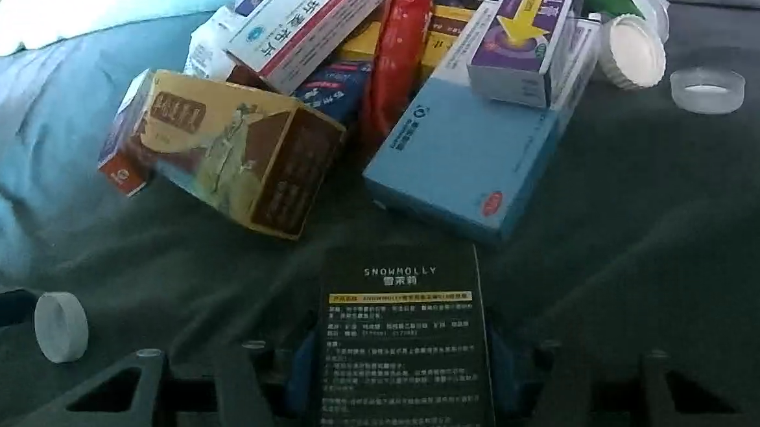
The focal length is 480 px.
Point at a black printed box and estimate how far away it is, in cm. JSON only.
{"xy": [404, 355], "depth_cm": 10.0}
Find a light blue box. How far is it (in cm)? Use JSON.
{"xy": [464, 160], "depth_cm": 16.7}
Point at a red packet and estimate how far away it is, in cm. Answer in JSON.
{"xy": [399, 48], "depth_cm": 20.6}
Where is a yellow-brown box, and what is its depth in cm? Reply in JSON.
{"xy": [244, 153], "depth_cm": 17.6}
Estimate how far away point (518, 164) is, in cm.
16.1
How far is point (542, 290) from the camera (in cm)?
15.3
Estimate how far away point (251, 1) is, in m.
0.267
